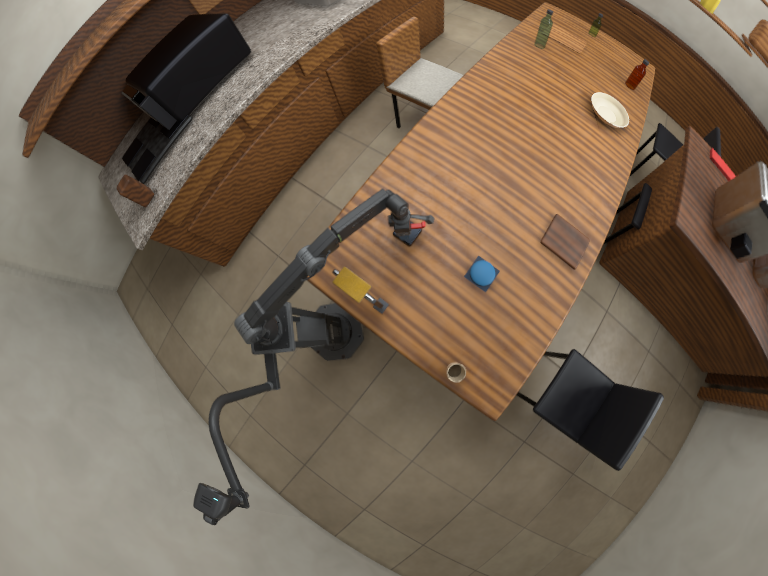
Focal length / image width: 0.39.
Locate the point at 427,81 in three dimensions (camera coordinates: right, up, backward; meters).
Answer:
(0.289, 1.371, -1.642)

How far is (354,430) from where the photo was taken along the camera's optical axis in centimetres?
185.6

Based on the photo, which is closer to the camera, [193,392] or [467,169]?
[467,169]

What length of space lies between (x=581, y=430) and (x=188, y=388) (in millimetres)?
2857

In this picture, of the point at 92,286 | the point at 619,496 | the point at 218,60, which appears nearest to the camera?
the point at 218,60

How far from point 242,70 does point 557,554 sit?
4216mm

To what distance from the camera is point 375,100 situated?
224.0 centimetres

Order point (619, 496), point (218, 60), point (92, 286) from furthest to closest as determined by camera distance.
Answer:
point (92, 286) > point (619, 496) > point (218, 60)

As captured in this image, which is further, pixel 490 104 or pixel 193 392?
pixel 193 392

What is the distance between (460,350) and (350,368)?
1012 mm

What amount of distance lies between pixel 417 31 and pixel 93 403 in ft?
10.596

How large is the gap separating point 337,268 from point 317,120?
1410mm

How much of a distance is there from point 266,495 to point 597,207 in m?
2.761

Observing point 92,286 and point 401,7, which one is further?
point 92,286

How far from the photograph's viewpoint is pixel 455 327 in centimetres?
112.3

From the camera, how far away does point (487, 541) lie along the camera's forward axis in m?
1.581

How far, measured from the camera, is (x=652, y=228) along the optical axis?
1197 mm

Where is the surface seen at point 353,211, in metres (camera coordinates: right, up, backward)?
(-0.093, 0.234, -0.892)

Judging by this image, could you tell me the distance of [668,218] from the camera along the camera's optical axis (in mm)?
1052

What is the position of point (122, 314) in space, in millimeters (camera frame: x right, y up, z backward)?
(-2627, -266, -2184)

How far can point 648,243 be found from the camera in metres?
1.216

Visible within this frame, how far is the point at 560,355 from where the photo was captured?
148.2cm

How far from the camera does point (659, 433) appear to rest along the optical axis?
149.4 centimetres
